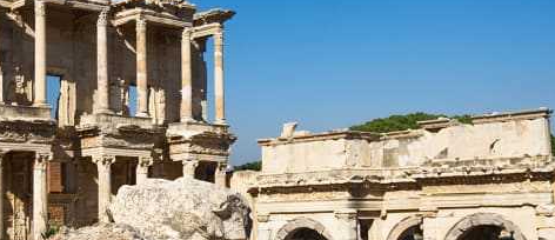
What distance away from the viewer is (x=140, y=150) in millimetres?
33796

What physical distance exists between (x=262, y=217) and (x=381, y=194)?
3897 mm

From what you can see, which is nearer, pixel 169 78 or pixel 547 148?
pixel 547 148

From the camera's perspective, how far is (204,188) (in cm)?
1352

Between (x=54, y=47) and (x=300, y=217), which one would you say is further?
(x=54, y=47)

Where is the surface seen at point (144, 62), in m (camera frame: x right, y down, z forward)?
(-4.82, -2.06, 34.87)

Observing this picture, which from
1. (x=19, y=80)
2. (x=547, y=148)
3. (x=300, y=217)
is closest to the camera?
(x=547, y=148)

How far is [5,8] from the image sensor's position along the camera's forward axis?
32978 millimetres

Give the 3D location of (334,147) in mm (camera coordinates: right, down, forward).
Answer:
(1615, 785, 27553)

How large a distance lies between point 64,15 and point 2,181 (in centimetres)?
702

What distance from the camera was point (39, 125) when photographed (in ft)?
101

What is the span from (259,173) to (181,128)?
6.31 m

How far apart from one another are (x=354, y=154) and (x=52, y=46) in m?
12.9

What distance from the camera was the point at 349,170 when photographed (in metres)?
26.9

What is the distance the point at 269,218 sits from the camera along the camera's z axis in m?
29.0

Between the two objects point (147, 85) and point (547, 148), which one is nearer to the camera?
point (547, 148)

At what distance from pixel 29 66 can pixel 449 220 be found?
16253 millimetres

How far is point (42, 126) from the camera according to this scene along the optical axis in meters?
30.8

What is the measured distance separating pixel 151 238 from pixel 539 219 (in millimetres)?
12848

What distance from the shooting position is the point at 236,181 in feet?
107

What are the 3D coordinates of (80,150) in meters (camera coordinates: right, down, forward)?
(-6.95, 1.06, 33.98)

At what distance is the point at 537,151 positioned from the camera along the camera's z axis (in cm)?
2344

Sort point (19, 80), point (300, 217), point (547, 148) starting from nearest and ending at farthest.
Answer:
1. point (547, 148)
2. point (300, 217)
3. point (19, 80)
